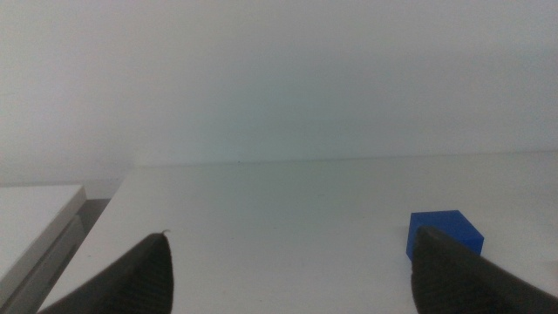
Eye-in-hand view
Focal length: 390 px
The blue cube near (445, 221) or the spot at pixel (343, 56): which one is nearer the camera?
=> Should be the blue cube near (445, 221).
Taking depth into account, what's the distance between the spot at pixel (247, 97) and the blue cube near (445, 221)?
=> roughly 34.3 cm
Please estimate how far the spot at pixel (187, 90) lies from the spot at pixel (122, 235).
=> Roughly 23.8 cm in a straight line.
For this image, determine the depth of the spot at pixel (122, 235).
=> I'd say 46.9 cm.
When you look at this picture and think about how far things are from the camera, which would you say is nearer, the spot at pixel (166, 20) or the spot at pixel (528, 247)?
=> Pretty sure it's the spot at pixel (528, 247).
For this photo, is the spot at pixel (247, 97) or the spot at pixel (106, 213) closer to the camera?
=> The spot at pixel (106, 213) is in front.
